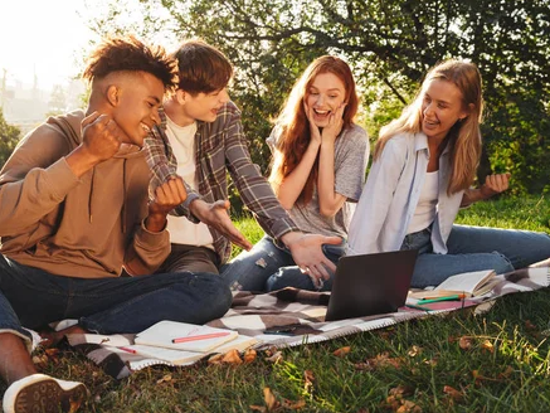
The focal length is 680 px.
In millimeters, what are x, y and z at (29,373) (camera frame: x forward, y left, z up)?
(2374, 874, -595)

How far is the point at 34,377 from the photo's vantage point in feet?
7.15

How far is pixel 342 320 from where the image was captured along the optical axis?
337cm

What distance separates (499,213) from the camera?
290 inches

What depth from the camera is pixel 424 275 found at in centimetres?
423

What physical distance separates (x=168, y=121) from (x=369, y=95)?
1001 cm

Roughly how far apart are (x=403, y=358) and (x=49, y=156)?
1.86m

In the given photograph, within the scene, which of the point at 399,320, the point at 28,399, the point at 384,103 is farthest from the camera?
the point at 384,103

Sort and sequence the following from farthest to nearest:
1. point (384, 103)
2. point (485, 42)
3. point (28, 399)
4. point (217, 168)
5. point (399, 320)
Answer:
point (384, 103) > point (485, 42) > point (217, 168) > point (399, 320) > point (28, 399)

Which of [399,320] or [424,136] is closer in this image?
[399,320]

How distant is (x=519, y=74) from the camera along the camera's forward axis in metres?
12.3

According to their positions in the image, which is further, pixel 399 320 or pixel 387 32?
pixel 387 32

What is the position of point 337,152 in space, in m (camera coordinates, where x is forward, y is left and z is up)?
(4.66, -0.43, 0.36)

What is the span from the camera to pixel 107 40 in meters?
3.47

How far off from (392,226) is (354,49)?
8215mm

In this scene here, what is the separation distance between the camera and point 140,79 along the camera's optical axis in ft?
10.9

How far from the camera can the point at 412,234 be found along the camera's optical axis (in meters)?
4.49

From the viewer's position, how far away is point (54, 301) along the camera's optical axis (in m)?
3.18

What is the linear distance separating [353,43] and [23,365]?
10.6 metres

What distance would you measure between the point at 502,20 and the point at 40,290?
995 centimetres

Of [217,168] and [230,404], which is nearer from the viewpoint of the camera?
[230,404]

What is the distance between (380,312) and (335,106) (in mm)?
1666

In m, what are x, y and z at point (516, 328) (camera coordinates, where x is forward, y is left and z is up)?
(2.96, -1.03, -0.52)
